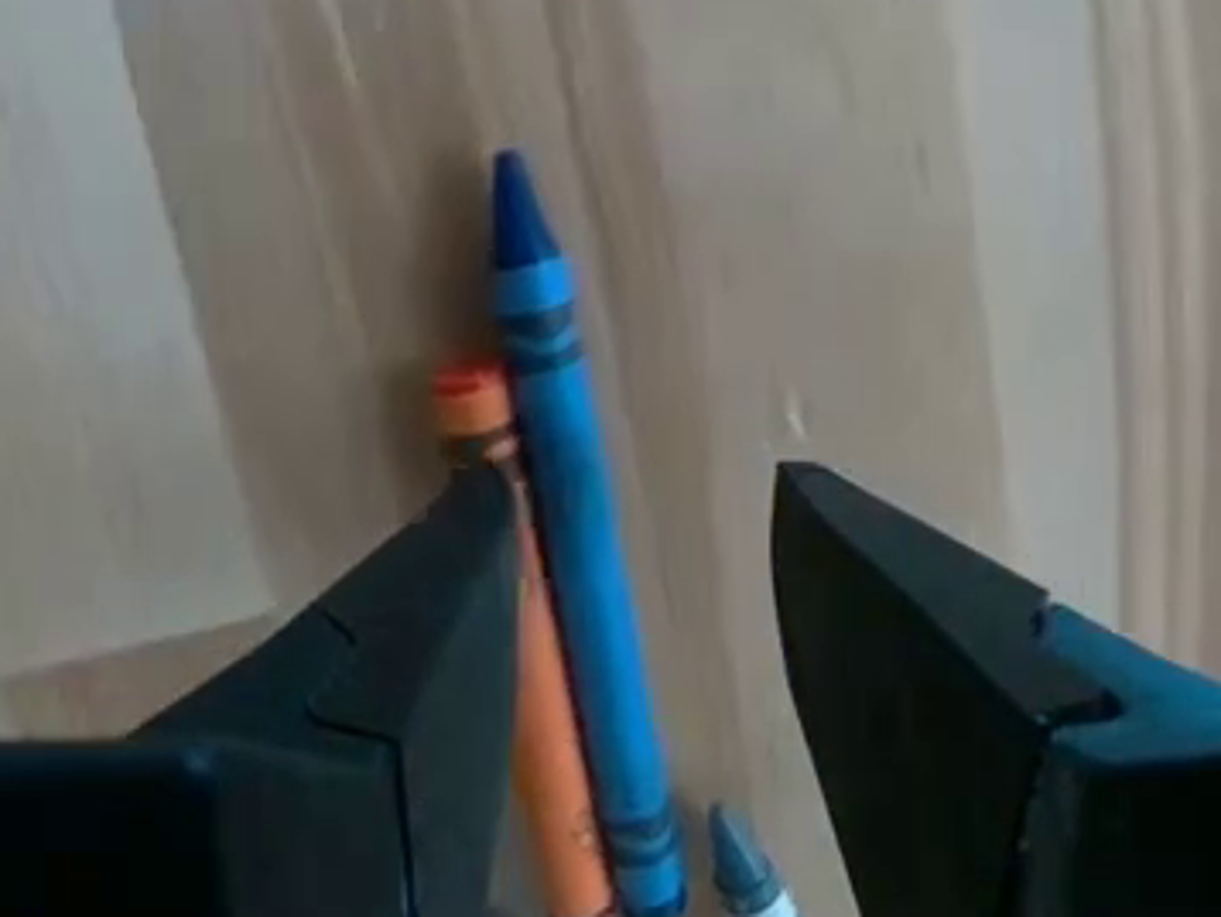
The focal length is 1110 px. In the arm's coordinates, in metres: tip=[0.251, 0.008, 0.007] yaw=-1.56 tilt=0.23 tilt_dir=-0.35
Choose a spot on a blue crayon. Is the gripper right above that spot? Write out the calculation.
Blue crayon: at (566, 542)
Going straight down, the gripper lands at: (635, 453)
Offset right in the image ~ -0.009 m
Offset up in the image ~ -0.008 m
Image right, in the arm's axes = (cos(yaw), sin(yaw)) = (cos(-1.56), sin(-1.56)) = (0.011, -1.000)
Image up, in the arm's axes = (-sin(yaw), cos(yaw)) = (1.000, 0.011)
Move = offset right * image right + offset up * image up = -0.009 * (0.011, -1.000) + (-0.008) * (1.000, 0.011) = (-0.008, 0.009) m
Target = tip + move = (0.251, 0.008) + (-0.008, 0.009) = (0.243, 0.017) m
Length of the move = sqrt((-0.008)**2 + 0.009**2) = 0.012 m
Lined up (within 0.02 m)? 0.012 < 0.02, so yes
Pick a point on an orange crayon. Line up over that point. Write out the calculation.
Orange crayon: at (552, 768)
Going straight down, the gripper lands at: (635, 453)
Offset right in the image ~ -0.010 m
Offset up in the image ~ -0.035 m
Image right, in the arm's axes = (cos(yaw), sin(yaw)) = (cos(-1.56), sin(-1.56)) = (0.011, -1.000)
Image up, in the arm's axes = (-sin(yaw), cos(yaw)) = (1.000, 0.011)
Move = offset right * image right + offset up * image up = -0.010 * (0.011, -1.000) + (-0.035) * (1.000, 0.011) = (-0.035, 0.010) m
Target = tip + move = (0.251, 0.008) + (-0.035, 0.010) = (0.216, 0.018) m
Length of the move = sqrt((-0.035)**2 + 0.010**2) = 0.036 m
Lined up before moving (within 0.02 m)? 0.036 >= 0.02, so no
